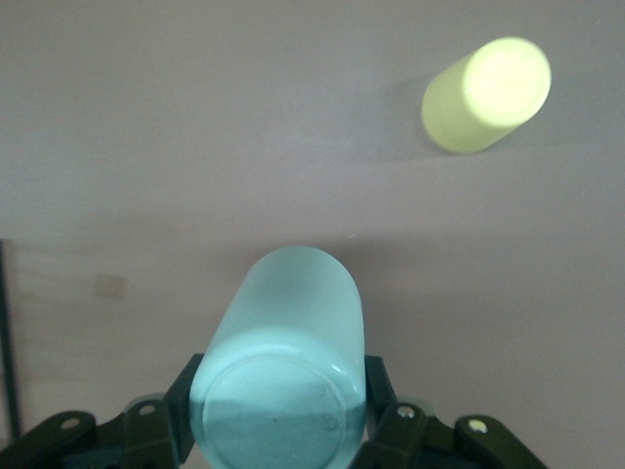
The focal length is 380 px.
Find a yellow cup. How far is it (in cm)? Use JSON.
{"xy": [493, 90], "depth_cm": 24.8}
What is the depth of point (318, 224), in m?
0.345
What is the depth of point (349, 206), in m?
0.341
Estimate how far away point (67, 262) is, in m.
0.362
